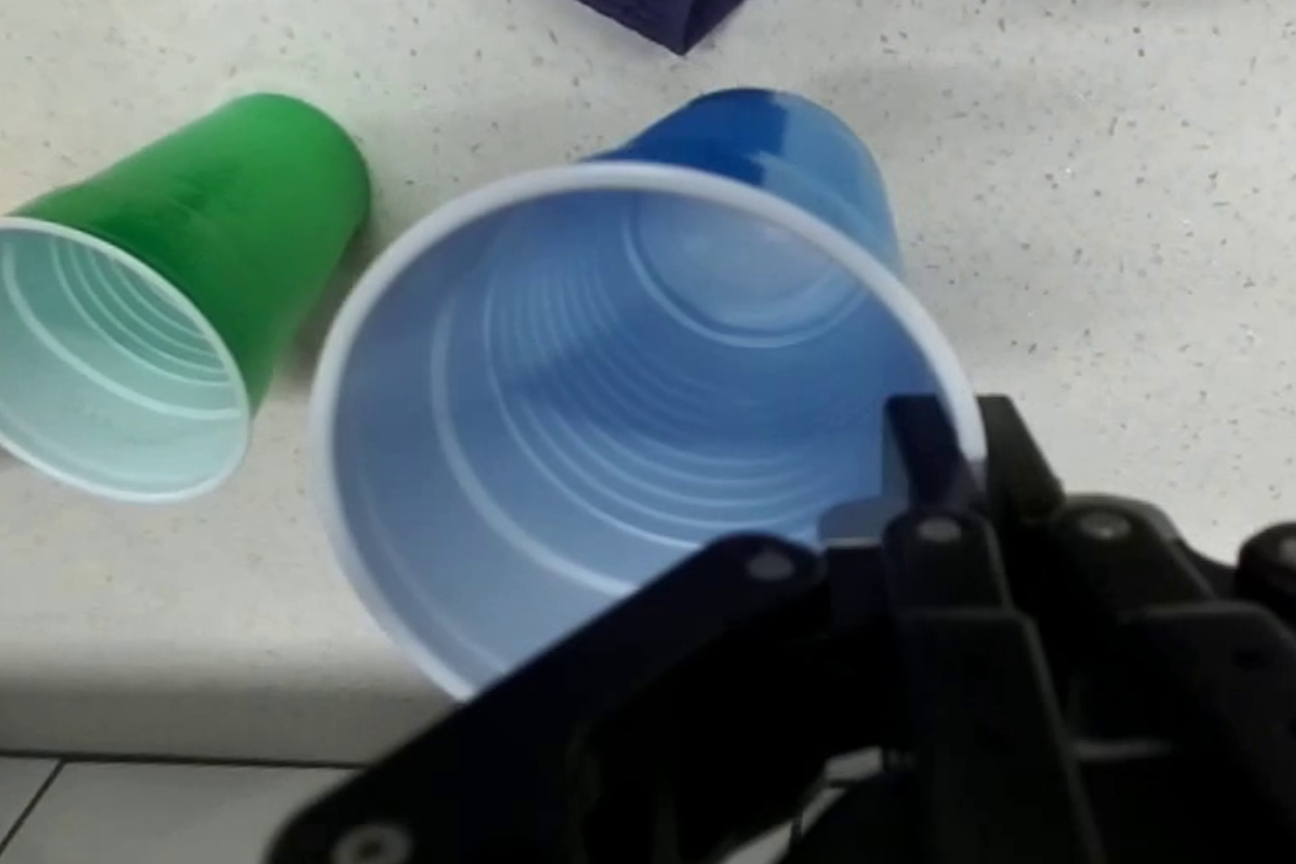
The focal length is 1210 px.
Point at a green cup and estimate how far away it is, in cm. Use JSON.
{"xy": [116, 300], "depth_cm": 35.4}
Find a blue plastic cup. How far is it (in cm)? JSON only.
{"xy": [631, 338], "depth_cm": 25.0}
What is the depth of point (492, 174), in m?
0.412
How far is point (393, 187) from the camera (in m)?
0.422
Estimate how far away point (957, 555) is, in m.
0.124
